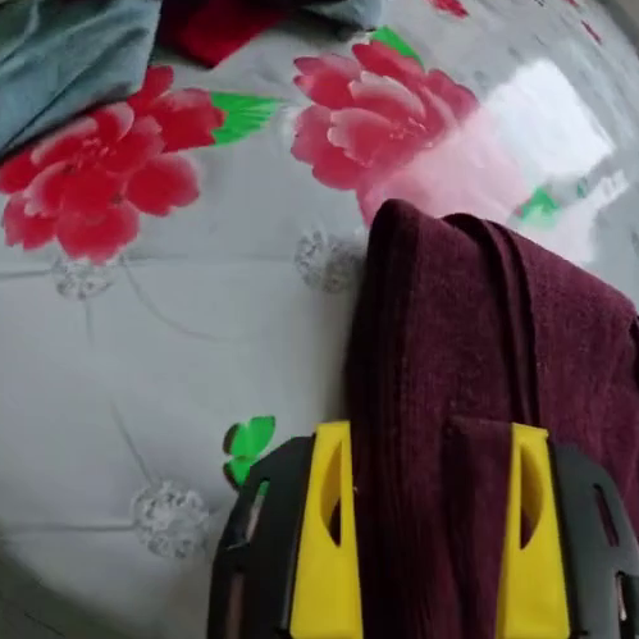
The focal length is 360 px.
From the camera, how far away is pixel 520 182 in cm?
27.9

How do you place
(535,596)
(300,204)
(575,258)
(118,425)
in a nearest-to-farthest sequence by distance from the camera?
(535,596) < (118,425) < (300,204) < (575,258)

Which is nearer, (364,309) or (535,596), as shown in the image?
(535,596)

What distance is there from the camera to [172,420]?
6.01 inches

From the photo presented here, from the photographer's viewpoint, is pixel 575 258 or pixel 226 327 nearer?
pixel 226 327

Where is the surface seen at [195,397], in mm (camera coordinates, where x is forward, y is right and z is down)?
(158, -56, 31)

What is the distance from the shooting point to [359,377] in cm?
17.6

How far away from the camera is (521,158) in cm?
28.9

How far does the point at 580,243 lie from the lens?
0.971 ft

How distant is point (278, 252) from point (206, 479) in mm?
113

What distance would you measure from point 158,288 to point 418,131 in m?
0.201

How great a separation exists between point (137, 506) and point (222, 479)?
0.040 meters

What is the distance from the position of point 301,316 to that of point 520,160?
0.257m

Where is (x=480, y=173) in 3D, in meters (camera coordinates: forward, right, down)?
(0.261, 0.116, -0.122)

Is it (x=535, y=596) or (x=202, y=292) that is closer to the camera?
(x=535, y=596)

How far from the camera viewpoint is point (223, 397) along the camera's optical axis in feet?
0.531

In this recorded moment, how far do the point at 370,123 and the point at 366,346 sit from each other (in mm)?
157

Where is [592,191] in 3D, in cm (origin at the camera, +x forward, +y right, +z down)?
(33.3, 29.3, -17.3)

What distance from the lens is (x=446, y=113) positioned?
0.872ft

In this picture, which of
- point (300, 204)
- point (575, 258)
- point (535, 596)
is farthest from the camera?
point (575, 258)

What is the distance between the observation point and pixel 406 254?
6.87 inches

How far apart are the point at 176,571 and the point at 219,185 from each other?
18.4cm

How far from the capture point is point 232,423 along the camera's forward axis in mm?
159
